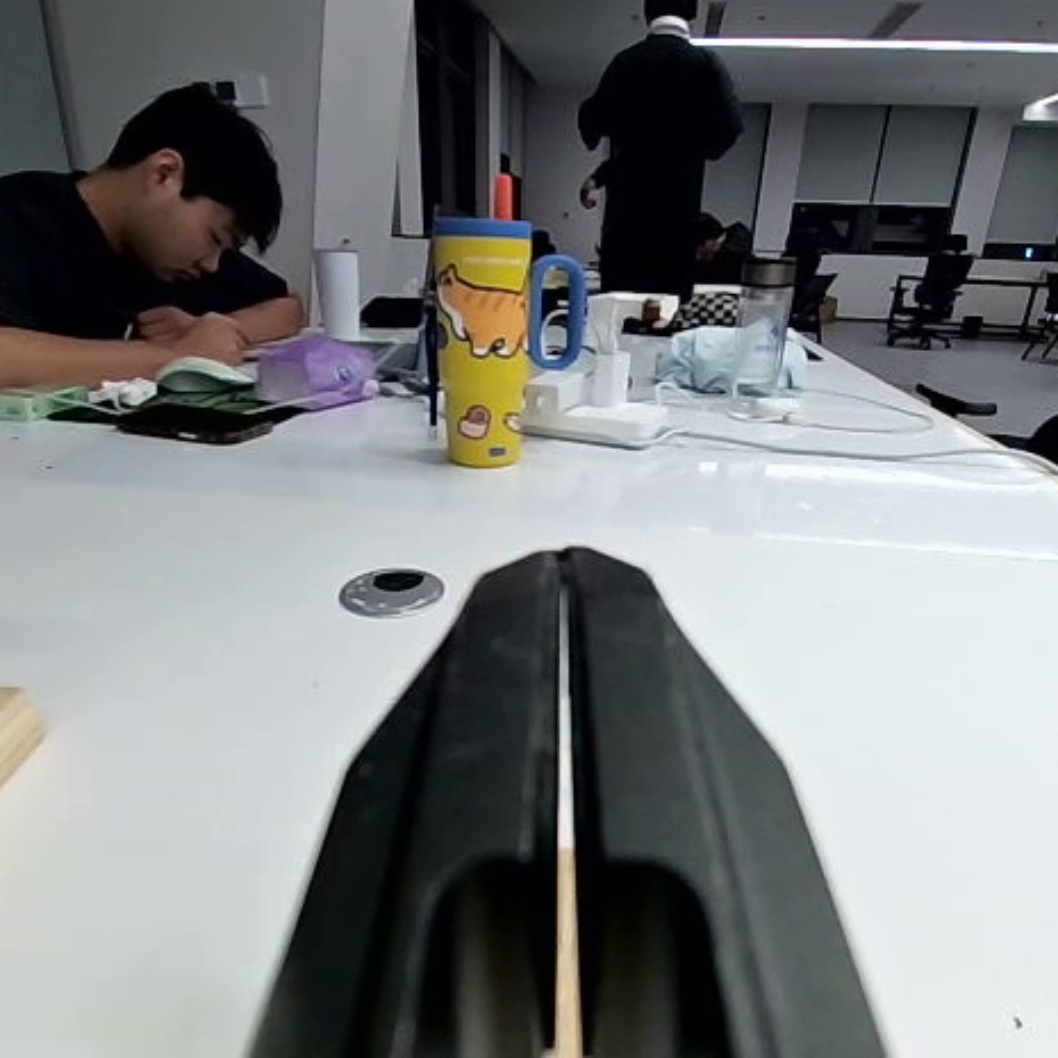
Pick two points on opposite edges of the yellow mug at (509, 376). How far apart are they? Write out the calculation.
Actual size ≈ 20.3 cm
Edge pixels: (509, 221), (509, 463)
Size in the image = 463 − 221 = 242 px
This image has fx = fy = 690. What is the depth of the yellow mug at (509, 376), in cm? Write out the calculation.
Distance from the camera = focal length × actual size ÷ size in the image = 690 × 20.3 ÷ 242 = 57.9 cm
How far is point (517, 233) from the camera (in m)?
0.570
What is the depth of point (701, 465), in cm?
65.7
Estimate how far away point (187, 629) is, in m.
0.350
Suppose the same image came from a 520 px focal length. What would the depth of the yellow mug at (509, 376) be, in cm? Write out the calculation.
Distance from the camera = focal length × actual size ÷ size in the image = 520 × 20.3 ÷ 242 = 43.6 cm
